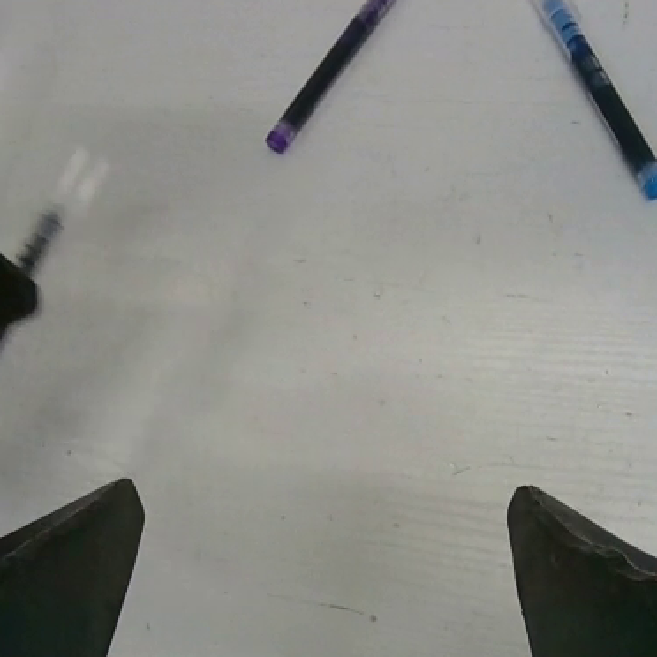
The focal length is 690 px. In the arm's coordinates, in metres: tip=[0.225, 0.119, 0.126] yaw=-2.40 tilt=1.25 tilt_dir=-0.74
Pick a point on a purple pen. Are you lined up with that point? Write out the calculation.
Purple pen: pixel (332, 59)
Going straight down, the gripper lands at: (411, 574)
Error right in the image ≈ -0.030 m
Error up in the image ≈ 0.242 m
Image right, in the arm's axes = (cos(yaw), sin(yaw)) = (cos(-2.40), sin(-2.40)) = (-0.737, -0.675)
Image up, in the arm's axes = (-sin(yaw), cos(yaw)) = (0.675, -0.737)
Move = error right × image right + error up × image up = -0.030 × (-0.737, -0.675) + 0.242 × (0.675, -0.737) = (0.185, -0.158) m
Target = tip + move = (0.225, 0.119) + (0.185, -0.158) = (0.410, -0.039) m
Distance to move = √(0.185² + (-0.158)²) = 0.243 m
Lined up (within 0.02 m)? 0.243 ≥ 0.02, so no
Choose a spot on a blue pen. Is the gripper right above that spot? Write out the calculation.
Blue pen: pixel (599, 82)
Going straight down, the gripper lands at: (411, 574)
Error right in the image ≈ 0.087 m
Error up in the image ≈ 0.201 m
Image right, in the arm's axes = (cos(yaw), sin(yaw)) = (cos(-2.40), sin(-2.40)) = (-0.737, -0.675)
Image up, in the arm's axes = (-sin(yaw), cos(yaw)) = (0.675, -0.737)
Move = error right × image right + error up × image up = 0.087 × (-0.737, -0.675) + 0.201 × (0.675, -0.737) = (0.072, -0.207) m
Target = tip + move = (0.225, 0.119) + (0.072, -0.207) = (0.297, -0.088) m
Distance to move = √(0.072² + (-0.207)²) = 0.219 m
Lined up (within 0.02 m)? 0.219 ≥ 0.02, so no
